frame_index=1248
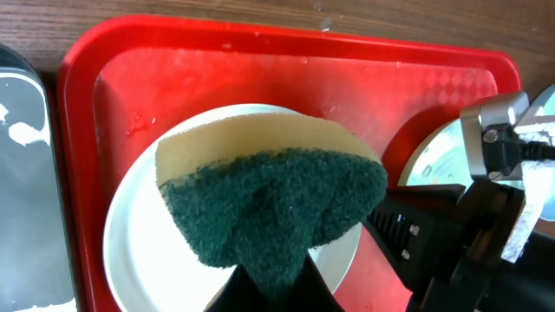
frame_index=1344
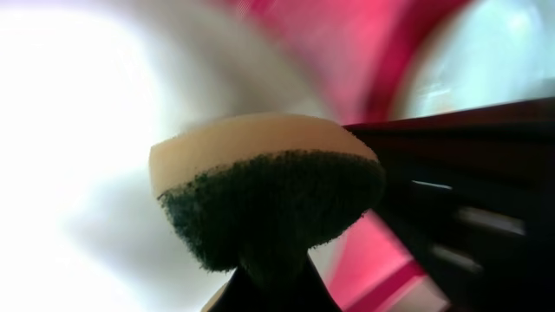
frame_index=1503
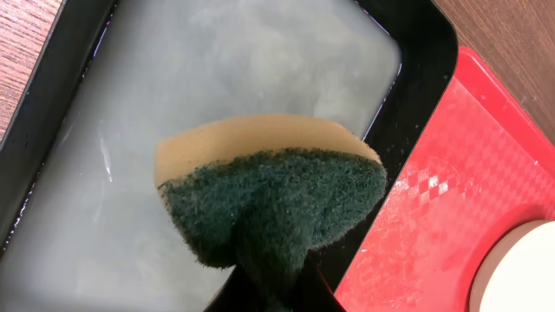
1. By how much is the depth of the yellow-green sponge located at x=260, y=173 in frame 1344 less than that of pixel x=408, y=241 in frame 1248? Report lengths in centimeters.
12.3
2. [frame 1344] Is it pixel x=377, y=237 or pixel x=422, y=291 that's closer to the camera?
pixel x=377, y=237
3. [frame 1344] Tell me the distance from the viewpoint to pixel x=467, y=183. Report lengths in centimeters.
8.4
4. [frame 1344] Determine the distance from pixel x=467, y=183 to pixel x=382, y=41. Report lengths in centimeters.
9.9
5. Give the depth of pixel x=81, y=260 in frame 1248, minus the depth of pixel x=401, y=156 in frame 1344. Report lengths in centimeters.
7.3
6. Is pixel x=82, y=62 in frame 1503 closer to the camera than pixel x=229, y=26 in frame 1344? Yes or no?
No.
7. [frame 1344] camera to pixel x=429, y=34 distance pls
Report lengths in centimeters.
17.3
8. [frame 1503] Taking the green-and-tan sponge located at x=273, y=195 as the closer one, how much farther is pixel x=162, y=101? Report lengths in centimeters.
8.0
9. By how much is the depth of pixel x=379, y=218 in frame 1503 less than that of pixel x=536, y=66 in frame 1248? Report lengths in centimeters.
7.9
